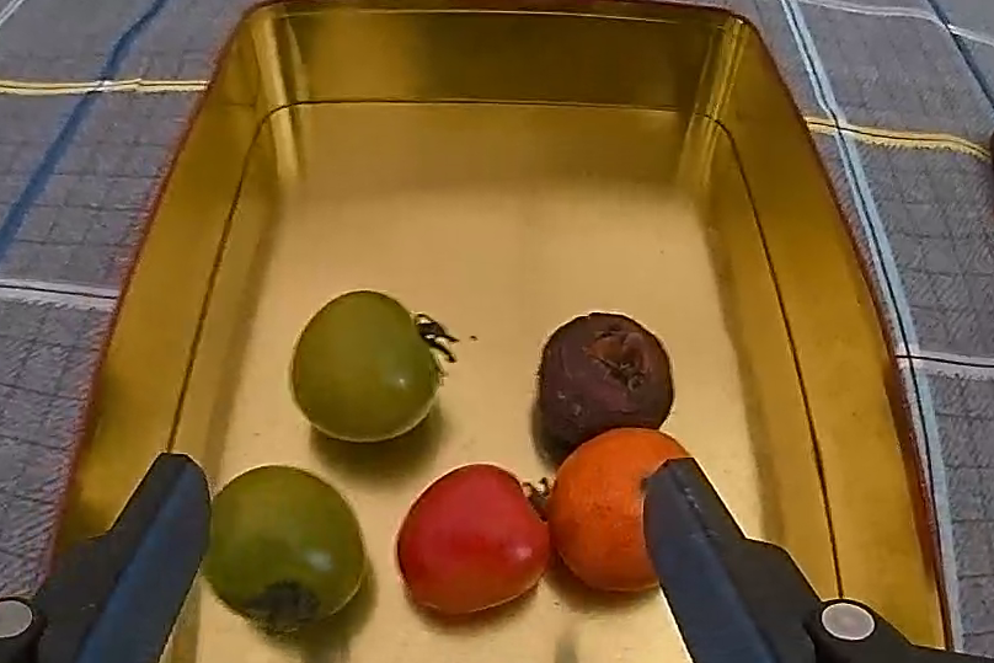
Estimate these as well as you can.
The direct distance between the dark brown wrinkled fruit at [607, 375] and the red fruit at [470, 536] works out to 5.4 cm.
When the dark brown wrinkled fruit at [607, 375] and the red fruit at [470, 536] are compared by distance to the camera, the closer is the red fruit.
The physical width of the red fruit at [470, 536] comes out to 3.2 cm.
